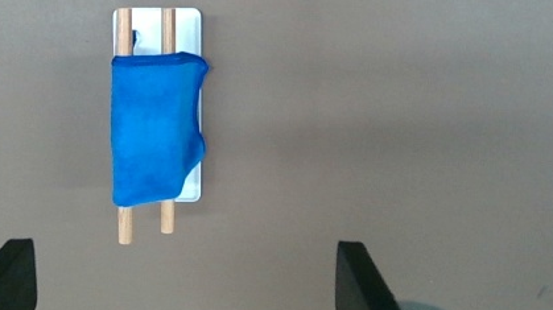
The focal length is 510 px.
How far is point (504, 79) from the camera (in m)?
0.63
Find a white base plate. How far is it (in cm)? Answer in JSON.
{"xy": [144, 17], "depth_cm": 58.4}
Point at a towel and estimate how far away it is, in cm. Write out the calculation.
Position in the image: (156, 139)
Edge pixels: (159, 54), (159, 199)
Size in the image = 199 - 54 = 145 px
Physical size ≈ 15.0 cm
Depth = focal length · physical size / size in the image = 510 · 15.0 / 145 = 52.8 cm
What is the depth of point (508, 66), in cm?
63.2
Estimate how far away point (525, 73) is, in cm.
63.3
